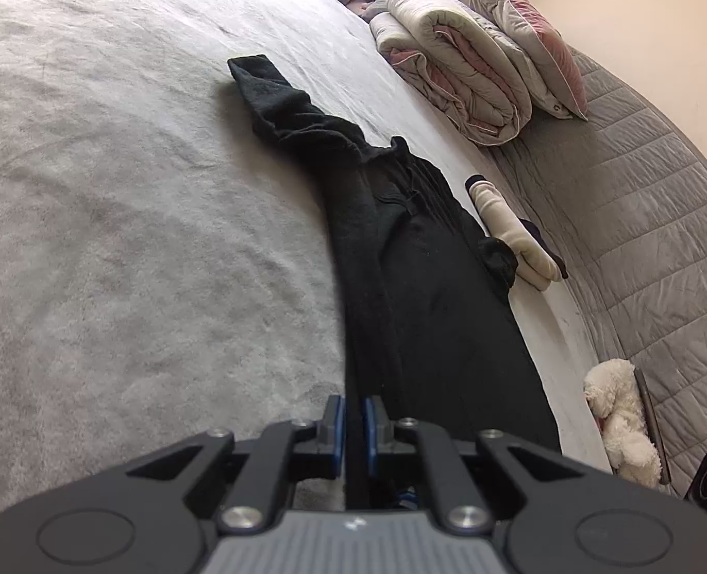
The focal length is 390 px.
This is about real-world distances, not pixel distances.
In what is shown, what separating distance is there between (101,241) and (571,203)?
3.778ft

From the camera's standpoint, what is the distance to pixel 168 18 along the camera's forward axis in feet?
0.78

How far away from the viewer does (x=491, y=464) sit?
7.9 centimetres

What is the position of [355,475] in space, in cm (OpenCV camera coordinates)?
(0.1, 7.6, 14.3)

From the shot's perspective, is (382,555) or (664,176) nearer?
(382,555)

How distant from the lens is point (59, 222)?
0.11 meters

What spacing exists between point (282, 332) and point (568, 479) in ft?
0.41

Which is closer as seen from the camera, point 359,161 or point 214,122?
point 214,122

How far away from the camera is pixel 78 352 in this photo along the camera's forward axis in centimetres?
9.4

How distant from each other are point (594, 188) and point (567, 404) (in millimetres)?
797

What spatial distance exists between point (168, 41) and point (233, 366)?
24.7cm

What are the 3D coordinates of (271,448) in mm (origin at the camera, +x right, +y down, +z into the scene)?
(-20, 39, 86)

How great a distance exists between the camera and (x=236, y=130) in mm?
222

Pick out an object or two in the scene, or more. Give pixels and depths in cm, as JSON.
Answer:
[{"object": "quilted headboard", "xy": [669, 239], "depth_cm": 77.6}, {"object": "rolled duvet", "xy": [452, 85], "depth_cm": 96.5}, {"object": "wide bed", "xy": [102, 208], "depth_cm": 12.5}]

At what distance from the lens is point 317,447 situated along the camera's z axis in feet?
0.33

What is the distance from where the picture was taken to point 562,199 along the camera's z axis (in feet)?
3.29

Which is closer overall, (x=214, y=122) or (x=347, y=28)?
(x=214, y=122)

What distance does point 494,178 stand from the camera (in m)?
0.95
